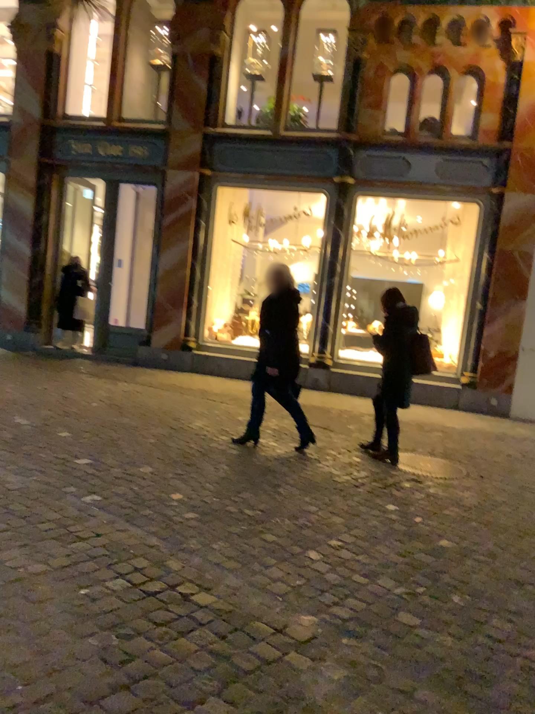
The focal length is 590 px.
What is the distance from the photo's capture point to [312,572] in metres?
2.84

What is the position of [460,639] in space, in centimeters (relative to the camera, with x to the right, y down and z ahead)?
(78, 117, 239)

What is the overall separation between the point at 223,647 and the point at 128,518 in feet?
4.04

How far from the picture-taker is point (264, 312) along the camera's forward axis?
4816 mm

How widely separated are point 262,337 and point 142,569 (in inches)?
96.5

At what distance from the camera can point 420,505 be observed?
390 centimetres

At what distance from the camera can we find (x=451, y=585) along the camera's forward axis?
2.83m

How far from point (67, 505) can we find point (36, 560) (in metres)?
0.70

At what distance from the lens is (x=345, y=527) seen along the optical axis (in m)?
3.41

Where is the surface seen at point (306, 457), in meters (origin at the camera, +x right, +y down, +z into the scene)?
(0.32, 0.87, 4.74)

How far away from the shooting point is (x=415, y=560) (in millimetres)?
3053

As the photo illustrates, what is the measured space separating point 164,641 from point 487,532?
7.19ft

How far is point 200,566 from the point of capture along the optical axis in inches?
109

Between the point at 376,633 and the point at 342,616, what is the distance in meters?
0.16

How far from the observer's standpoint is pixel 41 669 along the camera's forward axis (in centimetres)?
191

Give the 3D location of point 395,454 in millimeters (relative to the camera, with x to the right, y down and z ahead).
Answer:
(1085, 884, 4969)

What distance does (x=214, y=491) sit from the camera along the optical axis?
3.82 m
